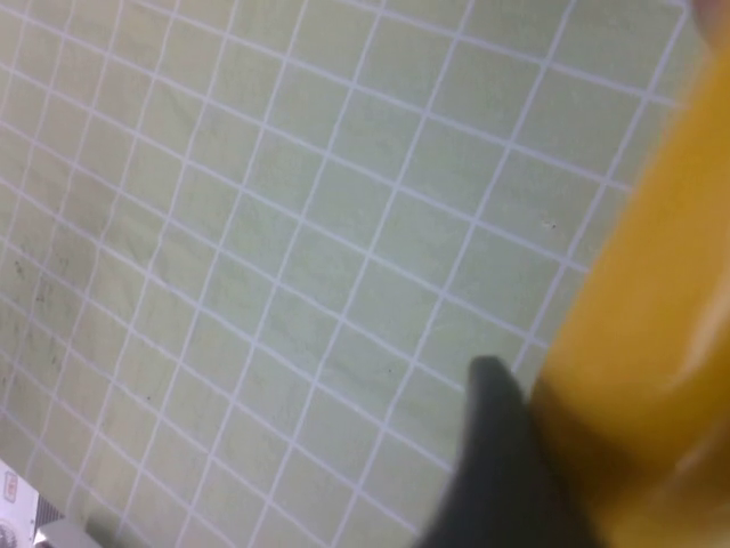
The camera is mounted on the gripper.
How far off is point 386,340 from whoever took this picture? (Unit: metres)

About 0.39 metres.

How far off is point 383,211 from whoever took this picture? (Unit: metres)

About 0.39 metres.

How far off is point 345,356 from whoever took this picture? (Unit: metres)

About 0.40 metres.

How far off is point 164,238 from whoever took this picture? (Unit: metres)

About 0.48 metres.

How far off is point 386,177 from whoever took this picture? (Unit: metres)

About 0.39 metres.

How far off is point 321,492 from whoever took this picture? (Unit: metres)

About 0.41 metres.

